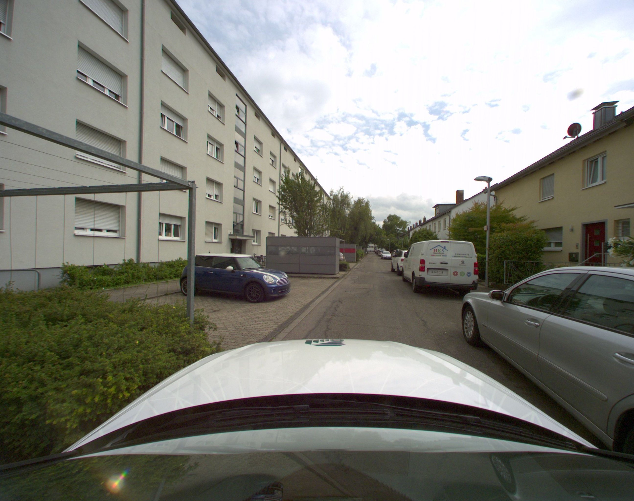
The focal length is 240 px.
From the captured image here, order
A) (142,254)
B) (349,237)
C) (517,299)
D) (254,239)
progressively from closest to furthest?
(517,299), (142,254), (254,239), (349,237)

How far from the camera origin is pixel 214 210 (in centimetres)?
1606

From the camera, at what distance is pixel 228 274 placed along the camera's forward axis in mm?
7458

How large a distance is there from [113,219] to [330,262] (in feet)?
34.6

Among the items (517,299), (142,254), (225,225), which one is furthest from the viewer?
(225,225)

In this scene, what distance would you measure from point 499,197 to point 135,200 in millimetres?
21737

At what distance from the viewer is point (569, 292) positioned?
2170 millimetres

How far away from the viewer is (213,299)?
7373 millimetres

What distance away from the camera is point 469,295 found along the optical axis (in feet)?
13.4

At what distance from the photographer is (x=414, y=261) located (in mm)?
8664

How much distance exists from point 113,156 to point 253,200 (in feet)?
67.1

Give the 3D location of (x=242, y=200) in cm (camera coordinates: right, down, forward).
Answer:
(-651, -398, 1964)

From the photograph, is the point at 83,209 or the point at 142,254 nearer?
the point at 83,209

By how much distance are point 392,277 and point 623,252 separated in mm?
9074

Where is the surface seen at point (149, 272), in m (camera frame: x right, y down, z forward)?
(-7.28, 0.96, 10.03)

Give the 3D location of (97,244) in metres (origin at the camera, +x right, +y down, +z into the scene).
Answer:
(-8.74, -0.17, 9.28)

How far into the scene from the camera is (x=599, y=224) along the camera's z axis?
9.36m

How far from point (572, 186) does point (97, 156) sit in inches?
617

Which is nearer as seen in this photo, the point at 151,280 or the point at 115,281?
the point at 115,281

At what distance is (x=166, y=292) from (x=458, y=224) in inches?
563

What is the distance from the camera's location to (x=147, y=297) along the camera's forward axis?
124 inches

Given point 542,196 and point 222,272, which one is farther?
point 542,196

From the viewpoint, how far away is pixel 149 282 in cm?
945
